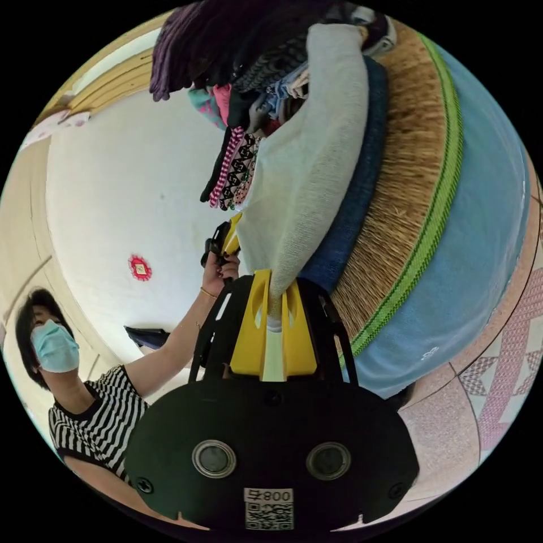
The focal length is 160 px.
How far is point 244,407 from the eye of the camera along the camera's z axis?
4.1 centimetres

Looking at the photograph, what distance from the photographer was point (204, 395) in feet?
0.142

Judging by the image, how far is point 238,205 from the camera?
21.38 inches

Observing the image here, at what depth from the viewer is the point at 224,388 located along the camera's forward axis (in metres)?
0.046

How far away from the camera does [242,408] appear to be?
1.61 inches

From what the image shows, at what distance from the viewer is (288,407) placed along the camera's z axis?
0.137 feet

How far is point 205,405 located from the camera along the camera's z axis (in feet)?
0.133

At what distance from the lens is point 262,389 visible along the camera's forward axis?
0.154ft
